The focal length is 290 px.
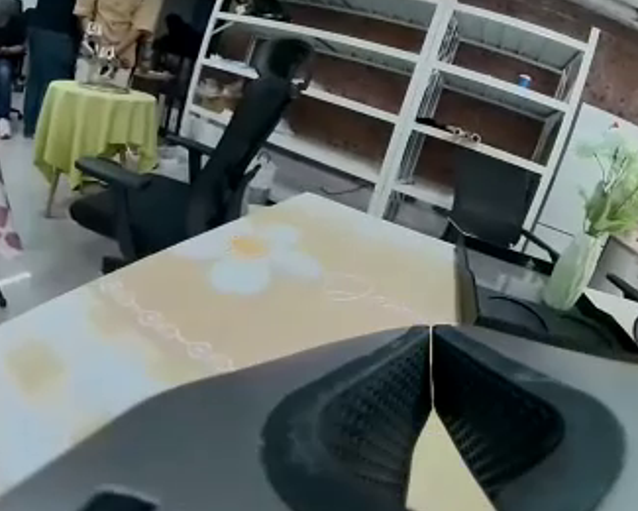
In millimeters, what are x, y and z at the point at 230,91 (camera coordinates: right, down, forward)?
(-844, -1355, 2418)

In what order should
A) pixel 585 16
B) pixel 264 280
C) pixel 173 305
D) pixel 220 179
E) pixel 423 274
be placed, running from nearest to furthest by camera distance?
pixel 173 305, pixel 264 280, pixel 423 274, pixel 220 179, pixel 585 16

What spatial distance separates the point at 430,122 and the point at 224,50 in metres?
2.38

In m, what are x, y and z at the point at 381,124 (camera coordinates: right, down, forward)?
(0.487, -1.100, 2.317)

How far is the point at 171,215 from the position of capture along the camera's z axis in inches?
43.30

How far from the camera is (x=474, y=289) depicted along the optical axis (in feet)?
1.00

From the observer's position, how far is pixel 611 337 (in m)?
0.26

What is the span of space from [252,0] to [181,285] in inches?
108.05

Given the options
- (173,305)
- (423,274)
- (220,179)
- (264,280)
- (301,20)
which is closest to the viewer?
(173,305)

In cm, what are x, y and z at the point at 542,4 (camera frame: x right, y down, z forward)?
(163.6, -196.6, 132.2)

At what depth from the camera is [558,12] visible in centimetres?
128.1

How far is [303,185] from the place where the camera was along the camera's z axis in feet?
9.01

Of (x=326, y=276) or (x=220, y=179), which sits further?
(x=220, y=179)

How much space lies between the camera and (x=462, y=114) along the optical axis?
6.432 ft

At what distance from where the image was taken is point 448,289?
384 millimetres

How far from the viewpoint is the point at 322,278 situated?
359 millimetres

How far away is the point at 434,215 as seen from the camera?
2.31 metres

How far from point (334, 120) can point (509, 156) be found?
62.82 inches

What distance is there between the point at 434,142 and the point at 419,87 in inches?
26.65

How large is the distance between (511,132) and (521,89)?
0.65 metres

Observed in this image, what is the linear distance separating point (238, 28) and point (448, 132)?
88.61 inches

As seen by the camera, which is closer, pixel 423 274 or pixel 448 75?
pixel 423 274
